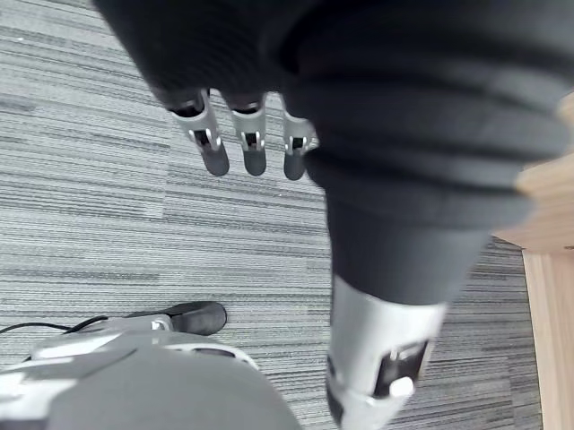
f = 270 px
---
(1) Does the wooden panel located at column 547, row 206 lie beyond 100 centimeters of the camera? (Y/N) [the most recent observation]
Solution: N.
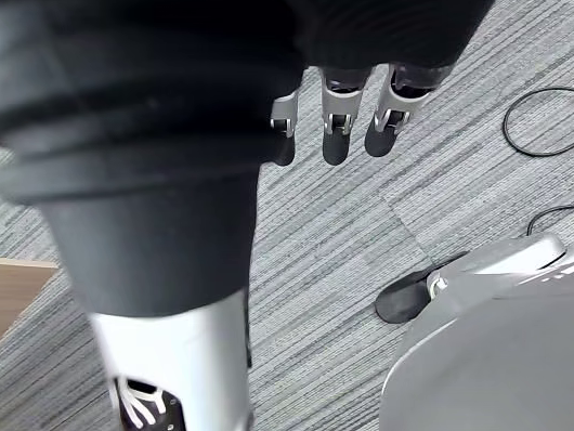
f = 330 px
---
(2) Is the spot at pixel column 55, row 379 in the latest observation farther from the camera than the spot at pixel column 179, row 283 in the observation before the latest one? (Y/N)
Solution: Y.
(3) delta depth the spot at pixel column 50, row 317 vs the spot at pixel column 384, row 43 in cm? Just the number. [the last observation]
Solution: 71.5
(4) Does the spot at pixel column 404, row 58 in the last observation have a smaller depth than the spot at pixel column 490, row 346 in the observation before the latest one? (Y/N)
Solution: Y.
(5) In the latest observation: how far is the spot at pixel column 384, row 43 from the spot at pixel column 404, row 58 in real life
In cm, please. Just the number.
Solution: 0.8
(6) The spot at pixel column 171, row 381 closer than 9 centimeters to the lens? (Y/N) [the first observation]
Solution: N.
